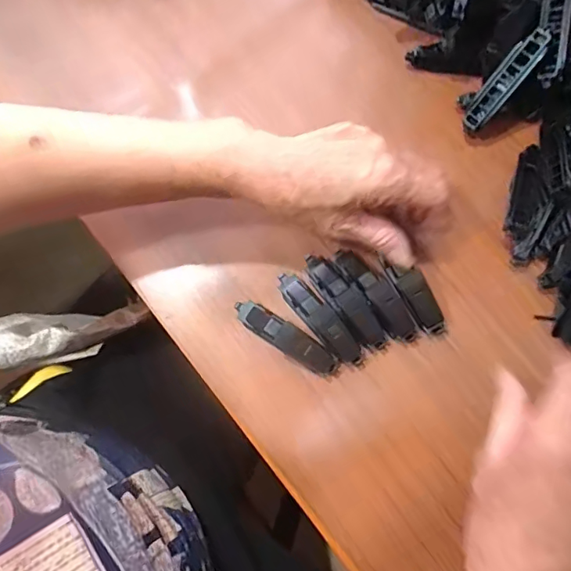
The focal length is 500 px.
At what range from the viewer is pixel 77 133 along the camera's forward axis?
0.915 feet

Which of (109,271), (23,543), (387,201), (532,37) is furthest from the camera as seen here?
(109,271)

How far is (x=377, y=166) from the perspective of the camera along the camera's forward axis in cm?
29.9

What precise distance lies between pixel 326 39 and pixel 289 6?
42mm

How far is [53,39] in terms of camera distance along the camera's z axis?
417 mm

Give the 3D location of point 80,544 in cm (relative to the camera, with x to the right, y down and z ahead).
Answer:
(-10.9, 13.8, 26.7)

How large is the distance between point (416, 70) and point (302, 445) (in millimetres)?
309

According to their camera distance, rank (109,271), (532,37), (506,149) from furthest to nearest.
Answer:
(109,271) > (506,149) > (532,37)

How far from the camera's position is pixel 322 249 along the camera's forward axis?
0.368 m

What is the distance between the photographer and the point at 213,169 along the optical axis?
0.290 meters

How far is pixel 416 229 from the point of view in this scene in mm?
371

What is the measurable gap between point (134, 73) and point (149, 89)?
0.060ft

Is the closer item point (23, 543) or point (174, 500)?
point (23, 543)

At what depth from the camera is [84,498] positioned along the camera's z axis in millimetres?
310

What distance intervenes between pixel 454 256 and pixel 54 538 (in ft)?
1.022

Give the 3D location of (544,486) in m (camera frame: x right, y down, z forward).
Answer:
(0.126, 0.098, 0.243)

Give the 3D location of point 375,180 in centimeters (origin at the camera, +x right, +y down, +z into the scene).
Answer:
(5.3, -6.3, 29.8)

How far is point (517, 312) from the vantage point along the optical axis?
366 millimetres

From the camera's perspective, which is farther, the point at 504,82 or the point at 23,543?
the point at 504,82

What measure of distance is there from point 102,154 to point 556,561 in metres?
0.310

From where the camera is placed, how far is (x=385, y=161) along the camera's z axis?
0.984 ft

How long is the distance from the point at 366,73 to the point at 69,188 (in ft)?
0.849

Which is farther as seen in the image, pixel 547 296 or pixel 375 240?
pixel 547 296
